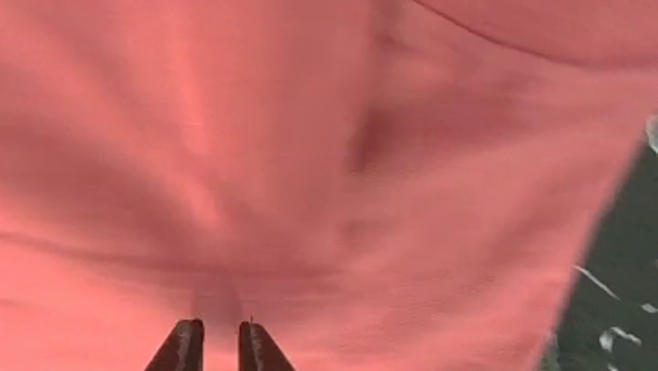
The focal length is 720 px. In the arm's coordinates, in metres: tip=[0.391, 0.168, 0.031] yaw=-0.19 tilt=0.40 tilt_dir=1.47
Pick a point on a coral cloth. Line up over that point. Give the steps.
Coral cloth: at (13, 84)
Going straight down, the gripper lands at: (221, 298)
Offset right in the image: about -0.040 m
Offset up in the image: about 0.049 m
Image right, in the arm's axes = (cos(yaw), sin(yaw)) = (cos(-0.19), sin(-0.19)) = (0.982, -0.189)
Image up, in the arm's axes = (-sin(yaw), cos(yaw)) = (0.189, 0.982)
Move = offset right * image right + offset up * image up = -0.040 * (0.982, -0.189) + 0.049 * (0.189, 0.982) = (-0.030, 0.056) m
Goal = tip + move = (0.391, 0.168) + (-0.030, 0.056) = (0.361, 0.224) m
Distance to move = sqrt((-0.030)^2 + 0.056^2) = 0.064 m
Lined up to begin with (within 0.02 m)? 0.064 >= 0.02, so no
